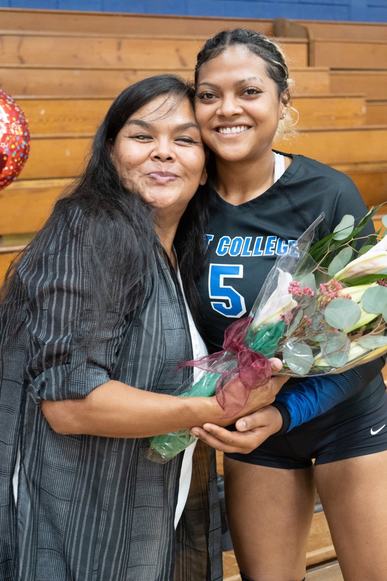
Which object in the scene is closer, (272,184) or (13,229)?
(272,184)

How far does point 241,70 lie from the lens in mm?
1197

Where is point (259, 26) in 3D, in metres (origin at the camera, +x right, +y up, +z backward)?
(0.49, 1.99, -4.40)

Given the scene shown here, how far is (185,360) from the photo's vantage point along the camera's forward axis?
108 centimetres

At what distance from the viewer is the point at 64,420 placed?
950 millimetres

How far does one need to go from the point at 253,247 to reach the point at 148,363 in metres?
0.37

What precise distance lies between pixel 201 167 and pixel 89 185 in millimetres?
236

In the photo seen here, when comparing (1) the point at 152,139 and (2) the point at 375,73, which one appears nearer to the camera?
(1) the point at 152,139

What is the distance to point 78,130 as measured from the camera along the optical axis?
315 cm

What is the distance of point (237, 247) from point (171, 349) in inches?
12.0

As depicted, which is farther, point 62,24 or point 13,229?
point 62,24

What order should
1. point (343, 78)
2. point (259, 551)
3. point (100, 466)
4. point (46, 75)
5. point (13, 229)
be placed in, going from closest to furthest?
point (100, 466)
point (259, 551)
point (13, 229)
point (46, 75)
point (343, 78)

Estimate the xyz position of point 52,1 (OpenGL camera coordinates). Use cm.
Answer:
(-94, 193, -390)

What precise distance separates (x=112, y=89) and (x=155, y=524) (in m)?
2.85

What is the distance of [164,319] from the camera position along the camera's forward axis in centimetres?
106

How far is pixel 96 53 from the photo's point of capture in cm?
360

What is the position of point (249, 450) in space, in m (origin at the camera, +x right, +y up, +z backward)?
(0.10, -0.29, -1.06)

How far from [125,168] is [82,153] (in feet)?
6.31

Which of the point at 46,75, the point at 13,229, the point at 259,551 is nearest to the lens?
the point at 259,551

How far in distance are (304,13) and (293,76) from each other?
126 cm

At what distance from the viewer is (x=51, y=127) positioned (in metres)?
3.10

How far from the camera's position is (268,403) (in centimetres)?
104

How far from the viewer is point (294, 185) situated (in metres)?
1.25
